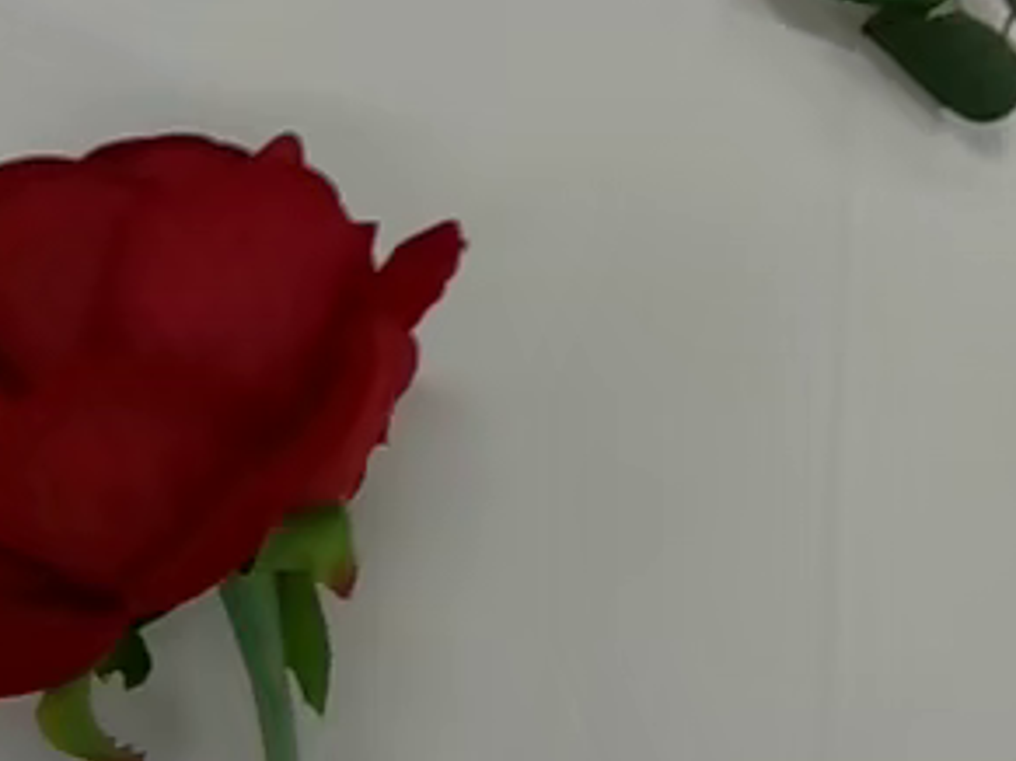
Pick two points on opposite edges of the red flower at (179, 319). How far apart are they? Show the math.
Actual size: about 6.7 cm
Opposite edges: (165, 613), (188, 139)
Size in the image = sqrt((188 - 165)^2 + (613 - 139)^2) = 475 px
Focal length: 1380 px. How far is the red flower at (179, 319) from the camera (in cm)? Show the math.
Depth = focal length * actual size / size in the image = 1380 * 6.7 / 475 = 19.5 cm
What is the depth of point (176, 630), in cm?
23.1
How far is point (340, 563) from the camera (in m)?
0.195
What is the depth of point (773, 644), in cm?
28.4
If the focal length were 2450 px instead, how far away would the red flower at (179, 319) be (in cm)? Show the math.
Depth = focal length * actual size / size in the image = 2450 * 6.7 / 475 = 34.6 cm
